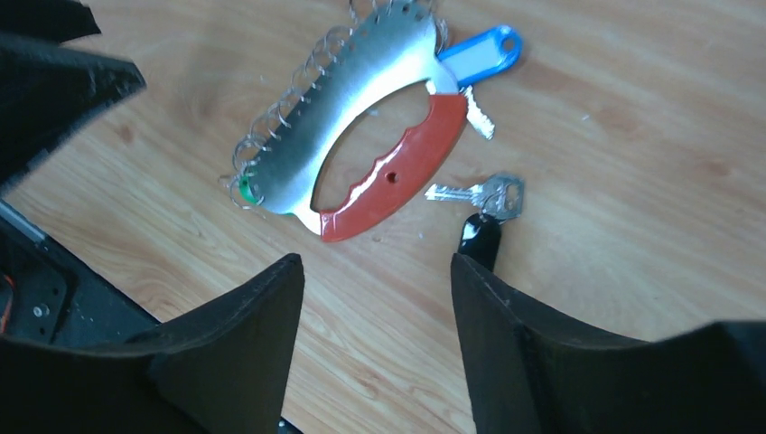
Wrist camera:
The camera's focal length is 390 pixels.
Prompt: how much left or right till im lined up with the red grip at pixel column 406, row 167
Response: 2.1 cm right

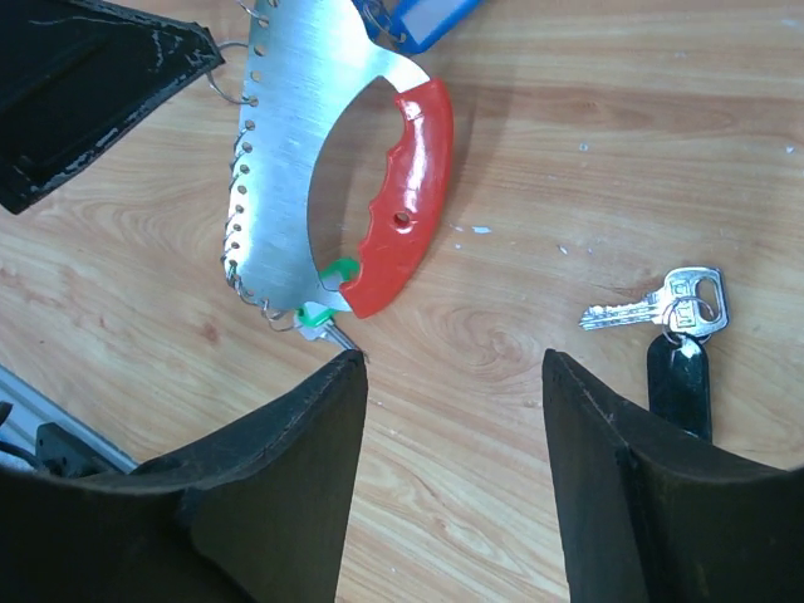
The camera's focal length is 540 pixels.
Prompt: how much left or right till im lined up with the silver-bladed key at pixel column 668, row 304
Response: 8.2 cm right

